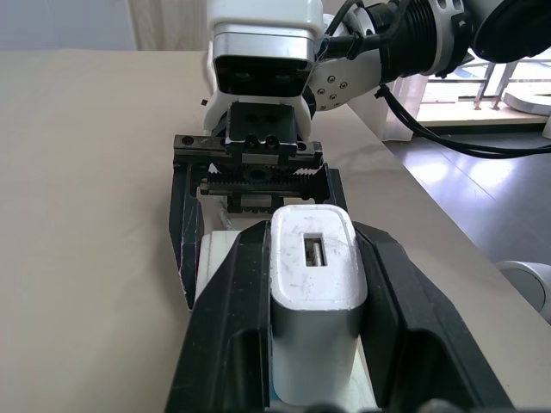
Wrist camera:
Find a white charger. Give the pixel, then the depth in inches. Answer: (315, 302), 2.8 inches
